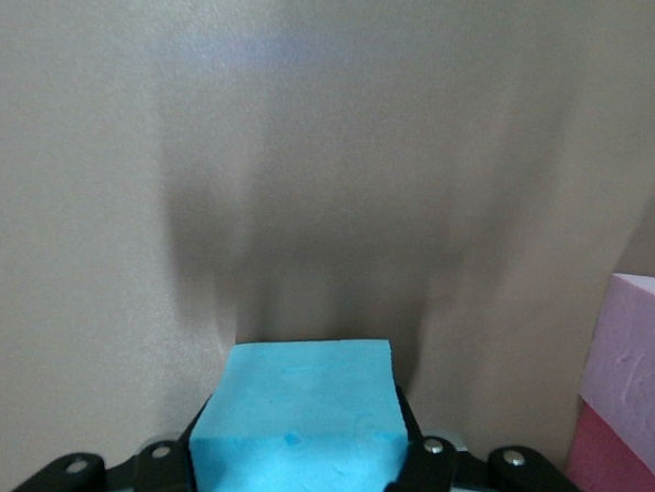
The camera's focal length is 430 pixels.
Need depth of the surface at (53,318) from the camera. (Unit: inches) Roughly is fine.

6 in from the camera.

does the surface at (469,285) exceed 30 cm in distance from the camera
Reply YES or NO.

NO

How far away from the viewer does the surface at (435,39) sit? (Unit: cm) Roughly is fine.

Around 15 cm.

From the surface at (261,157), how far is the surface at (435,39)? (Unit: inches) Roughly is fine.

Just about 3 in.

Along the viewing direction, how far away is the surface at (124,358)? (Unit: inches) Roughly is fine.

Maybe 7 in.

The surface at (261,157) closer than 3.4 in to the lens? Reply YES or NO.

NO

